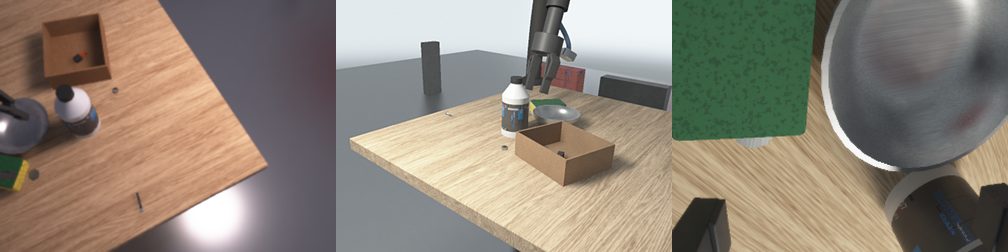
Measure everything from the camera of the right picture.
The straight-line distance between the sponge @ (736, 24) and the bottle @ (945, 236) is 0.162 m.
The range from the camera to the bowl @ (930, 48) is 0.182 m.
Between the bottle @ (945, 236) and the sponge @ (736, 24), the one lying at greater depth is the bottle.
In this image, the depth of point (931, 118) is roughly 0.198 m.
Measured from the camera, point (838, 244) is 0.257 m away.
